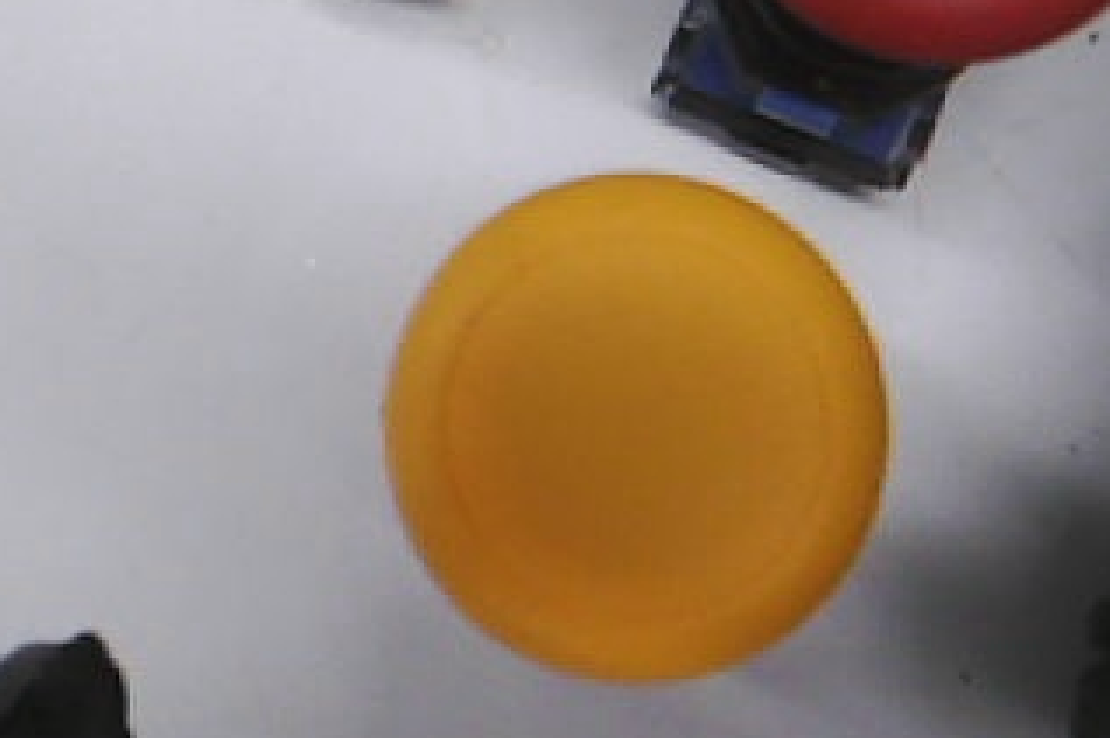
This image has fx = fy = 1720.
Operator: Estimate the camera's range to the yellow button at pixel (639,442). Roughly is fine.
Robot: 5 in
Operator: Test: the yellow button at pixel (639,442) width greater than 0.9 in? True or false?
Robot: True
